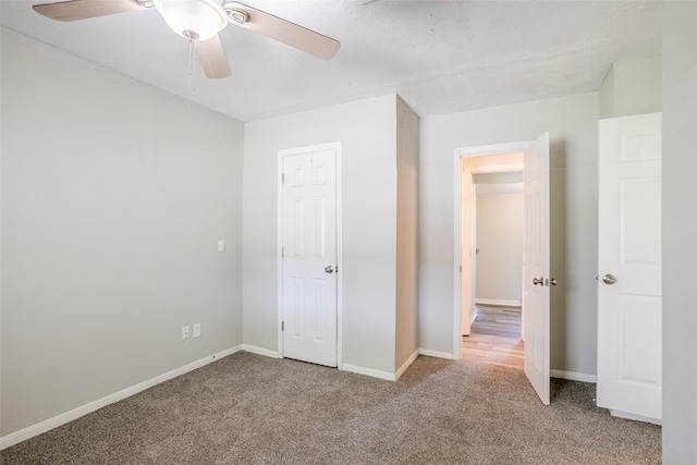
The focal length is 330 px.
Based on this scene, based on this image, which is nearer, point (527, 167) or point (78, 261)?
point (78, 261)

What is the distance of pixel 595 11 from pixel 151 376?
397 centimetres

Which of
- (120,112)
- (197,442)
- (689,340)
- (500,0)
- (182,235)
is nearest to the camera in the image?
(689,340)

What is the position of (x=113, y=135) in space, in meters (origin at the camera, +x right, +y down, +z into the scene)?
(-1.79, -0.74, 2.48)

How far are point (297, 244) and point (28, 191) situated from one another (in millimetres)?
2020

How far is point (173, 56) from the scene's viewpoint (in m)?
2.28

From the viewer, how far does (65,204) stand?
2.23 m

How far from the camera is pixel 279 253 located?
3.45m

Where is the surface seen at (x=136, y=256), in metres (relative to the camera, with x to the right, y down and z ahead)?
(-1.72, 0.19, 2.64)

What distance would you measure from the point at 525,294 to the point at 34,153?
155 inches

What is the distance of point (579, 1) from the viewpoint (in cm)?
171

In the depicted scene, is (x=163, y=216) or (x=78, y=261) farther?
(x=163, y=216)

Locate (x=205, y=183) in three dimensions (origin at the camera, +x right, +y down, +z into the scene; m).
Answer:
(-1.41, -0.48, 3.21)

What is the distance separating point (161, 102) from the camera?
9.22ft

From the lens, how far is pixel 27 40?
205cm

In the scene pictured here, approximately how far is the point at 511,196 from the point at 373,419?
519 centimetres

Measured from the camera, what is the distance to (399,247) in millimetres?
2928

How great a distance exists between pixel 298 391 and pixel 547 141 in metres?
2.77

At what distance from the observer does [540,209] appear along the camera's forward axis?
2.55 m

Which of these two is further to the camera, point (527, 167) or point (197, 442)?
point (527, 167)

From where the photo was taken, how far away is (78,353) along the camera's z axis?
7.54 ft

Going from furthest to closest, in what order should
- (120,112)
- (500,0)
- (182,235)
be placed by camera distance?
(182,235) > (120,112) > (500,0)

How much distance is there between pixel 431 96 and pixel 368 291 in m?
1.86
